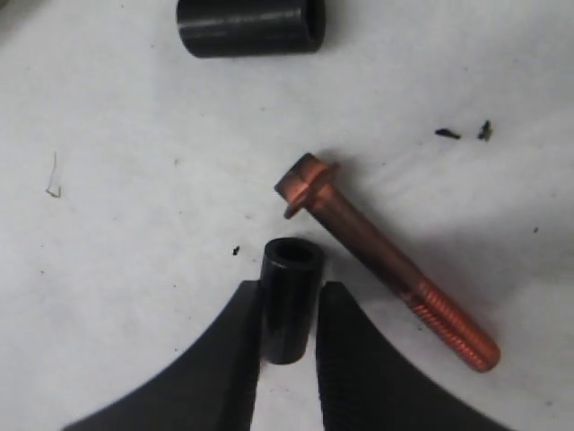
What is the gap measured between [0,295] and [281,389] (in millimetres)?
141

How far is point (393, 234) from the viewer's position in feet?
0.407

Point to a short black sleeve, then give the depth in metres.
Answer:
(292,269), 0.110 metres

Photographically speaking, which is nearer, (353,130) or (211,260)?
(353,130)

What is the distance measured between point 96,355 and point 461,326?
151 millimetres

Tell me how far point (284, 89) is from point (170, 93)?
0.039 metres

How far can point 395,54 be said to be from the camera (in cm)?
11.1

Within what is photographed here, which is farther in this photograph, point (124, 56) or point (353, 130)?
point (124, 56)

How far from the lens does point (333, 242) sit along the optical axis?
0.432 feet

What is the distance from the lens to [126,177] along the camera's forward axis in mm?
156

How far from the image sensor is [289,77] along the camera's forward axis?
0.124 metres

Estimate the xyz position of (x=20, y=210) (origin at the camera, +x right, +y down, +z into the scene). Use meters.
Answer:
(-0.110, 0.006, 0.182)

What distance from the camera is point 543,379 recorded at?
11.9 cm

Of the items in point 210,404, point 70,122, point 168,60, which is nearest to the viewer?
point 210,404

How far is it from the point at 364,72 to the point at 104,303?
0.445ft

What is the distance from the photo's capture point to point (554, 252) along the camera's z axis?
0.110m

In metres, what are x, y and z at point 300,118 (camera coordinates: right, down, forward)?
(0.003, -0.022, 0.126)

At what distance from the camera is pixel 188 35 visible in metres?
0.114

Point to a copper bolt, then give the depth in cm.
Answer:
(386, 269), 11.4 cm
